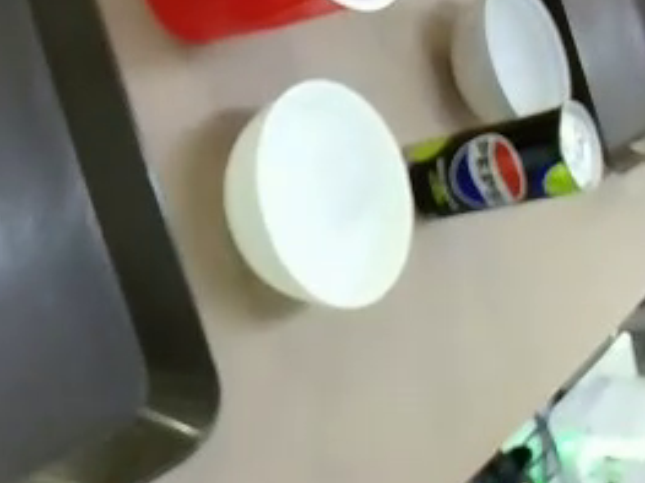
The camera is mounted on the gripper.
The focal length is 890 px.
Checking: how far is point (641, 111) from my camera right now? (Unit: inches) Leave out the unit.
35.3
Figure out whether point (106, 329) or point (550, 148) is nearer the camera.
point (106, 329)
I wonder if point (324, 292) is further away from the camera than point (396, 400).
no
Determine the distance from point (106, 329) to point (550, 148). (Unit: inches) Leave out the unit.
10.2
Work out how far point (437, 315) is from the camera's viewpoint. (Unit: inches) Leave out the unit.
22.1
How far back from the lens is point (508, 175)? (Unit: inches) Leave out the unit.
19.8
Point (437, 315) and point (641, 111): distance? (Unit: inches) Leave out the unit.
18.3
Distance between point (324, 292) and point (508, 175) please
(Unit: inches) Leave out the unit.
5.9
